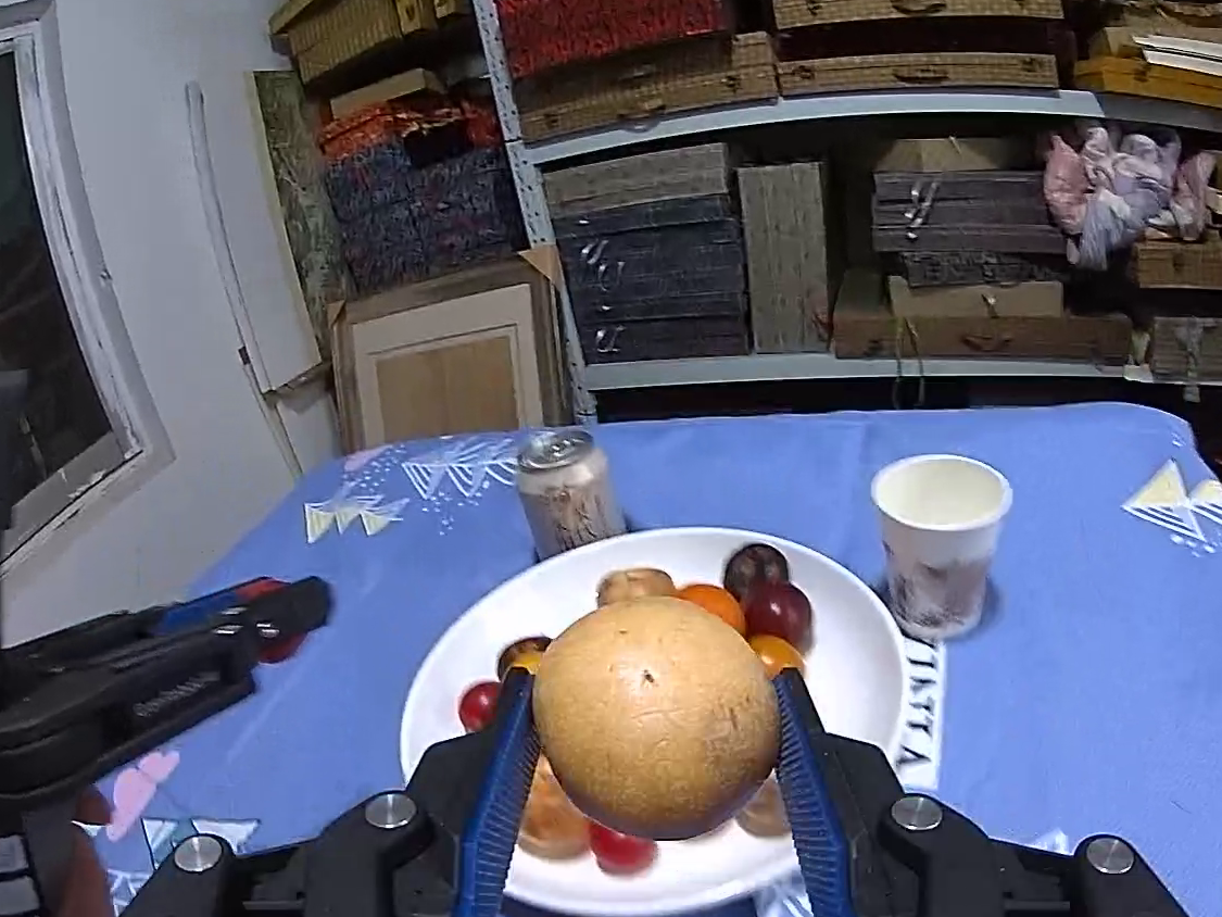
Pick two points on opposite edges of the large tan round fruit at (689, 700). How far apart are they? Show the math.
Actual size ≈ 4.1 cm
Edge pixels: (536, 716), (774, 692)
Apparent size = sqrt((774 - 536)^2 + (716 - 692)^2) = 239 px
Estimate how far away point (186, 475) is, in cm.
121.7
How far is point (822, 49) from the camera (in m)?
0.99
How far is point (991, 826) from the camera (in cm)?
24.1
